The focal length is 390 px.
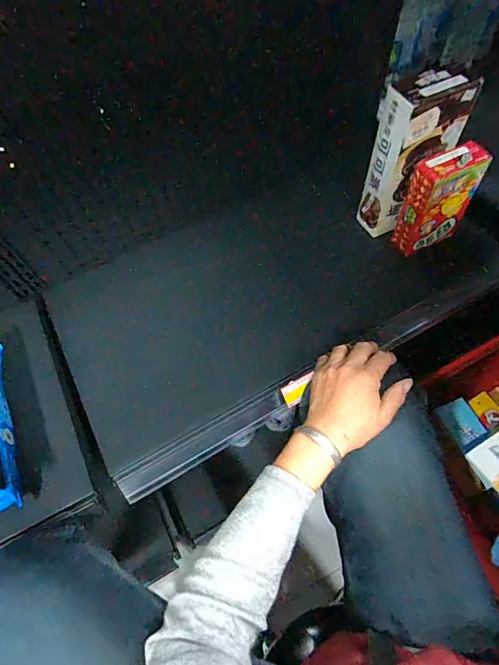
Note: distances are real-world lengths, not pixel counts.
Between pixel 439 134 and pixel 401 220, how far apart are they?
124mm

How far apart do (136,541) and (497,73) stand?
1.166 meters

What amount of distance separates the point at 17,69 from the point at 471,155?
0.622 metres

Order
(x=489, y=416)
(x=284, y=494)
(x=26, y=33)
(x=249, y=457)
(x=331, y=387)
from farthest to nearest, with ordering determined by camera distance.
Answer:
1. (x=249, y=457)
2. (x=489, y=416)
3. (x=26, y=33)
4. (x=331, y=387)
5. (x=284, y=494)

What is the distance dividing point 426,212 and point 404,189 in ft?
0.179

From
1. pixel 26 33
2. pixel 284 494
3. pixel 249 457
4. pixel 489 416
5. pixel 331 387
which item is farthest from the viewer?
pixel 249 457

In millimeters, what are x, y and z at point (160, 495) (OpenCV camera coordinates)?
(-183, 335, 800)

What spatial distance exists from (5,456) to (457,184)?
693 mm

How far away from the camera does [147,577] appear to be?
0.723 m

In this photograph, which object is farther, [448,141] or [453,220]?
[453,220]

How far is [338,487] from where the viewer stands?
498 mm

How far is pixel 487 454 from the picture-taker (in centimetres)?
47.5

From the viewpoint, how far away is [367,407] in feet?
1.406

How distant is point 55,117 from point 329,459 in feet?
1.998

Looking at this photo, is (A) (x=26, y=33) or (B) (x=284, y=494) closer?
(B) (x=284, y=494)

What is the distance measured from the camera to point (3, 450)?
1.607 ft

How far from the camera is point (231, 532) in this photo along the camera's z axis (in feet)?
1.262

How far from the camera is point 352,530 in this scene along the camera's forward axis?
48.9 centimetres

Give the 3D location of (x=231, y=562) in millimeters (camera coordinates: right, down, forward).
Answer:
(-17, 216, 366)

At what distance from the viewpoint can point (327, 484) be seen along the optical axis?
505 mm

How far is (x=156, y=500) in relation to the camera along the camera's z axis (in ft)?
2.606

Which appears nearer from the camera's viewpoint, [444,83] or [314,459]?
[314,459]

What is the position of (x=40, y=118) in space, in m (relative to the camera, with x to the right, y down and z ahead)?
(-0.305, -0.313, 0.571)
